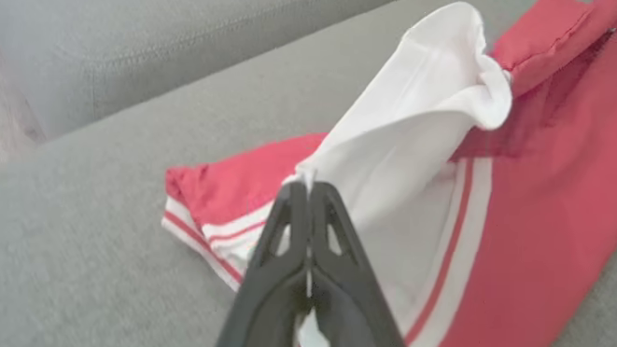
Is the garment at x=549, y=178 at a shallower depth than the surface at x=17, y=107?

yes

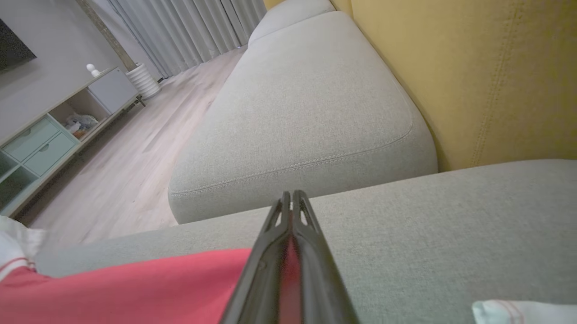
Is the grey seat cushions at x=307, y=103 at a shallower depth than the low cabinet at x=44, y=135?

yes

